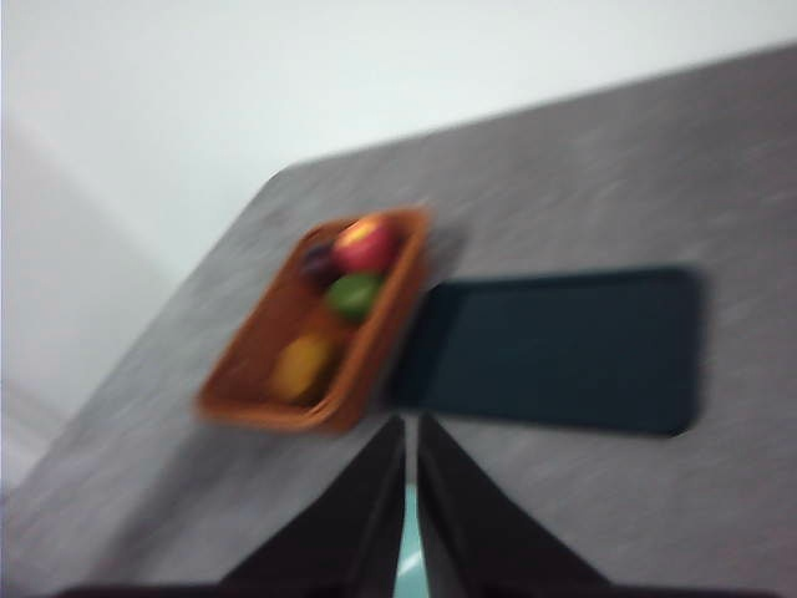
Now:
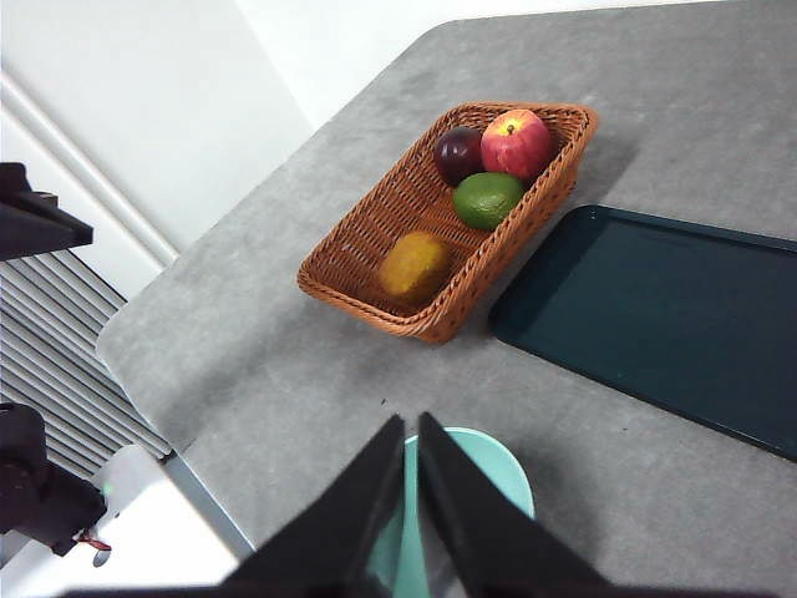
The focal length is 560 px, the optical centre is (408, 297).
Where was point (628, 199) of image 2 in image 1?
[472, 271]
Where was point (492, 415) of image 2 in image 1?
hidden
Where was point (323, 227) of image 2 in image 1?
[210, 360]
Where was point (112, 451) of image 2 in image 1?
out of view
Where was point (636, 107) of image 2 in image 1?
[459, 202]
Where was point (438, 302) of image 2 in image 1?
[335, 389]
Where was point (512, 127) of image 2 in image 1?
[360, 234]
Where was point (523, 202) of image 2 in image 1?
[389, 289]
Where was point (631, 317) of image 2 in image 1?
[498, 358]
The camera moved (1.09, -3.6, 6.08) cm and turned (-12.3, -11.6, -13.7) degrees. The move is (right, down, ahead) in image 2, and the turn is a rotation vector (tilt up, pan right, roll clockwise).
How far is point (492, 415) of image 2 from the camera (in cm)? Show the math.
Same point in image 1: hidden, so can't triangulate
Estimated depth: about 43.1 cm
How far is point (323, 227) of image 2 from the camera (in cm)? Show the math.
Same point in image 1: (210, 360)
Lens distortion: small
Corrected for the turn = (210, 360) rotated by (12.3, 11.6, 13.7) degrees = (334, 206)
Parallax in y = 206 - 227 = -21 px
Pixels from centre = 206 - 297 = -91 px
Depth = (focal length * move down - pixels from centre * move ahead) / parallax = (560 * (-3.6) - (-91) * 6.08) / (-21) = (-2016 - (-553.28)) / (-21) = -1462.72 / (-21) = 69.7 cm
